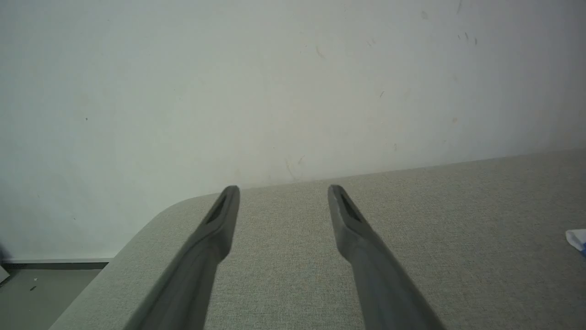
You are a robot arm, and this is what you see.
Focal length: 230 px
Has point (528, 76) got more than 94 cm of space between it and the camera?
no
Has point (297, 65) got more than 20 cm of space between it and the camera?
yes
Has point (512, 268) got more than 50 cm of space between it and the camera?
no
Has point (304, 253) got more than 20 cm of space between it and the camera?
yes
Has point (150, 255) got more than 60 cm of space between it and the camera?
no
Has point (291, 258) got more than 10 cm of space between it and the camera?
yes
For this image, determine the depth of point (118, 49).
50.6 cm
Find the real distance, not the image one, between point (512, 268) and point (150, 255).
44.5 cm
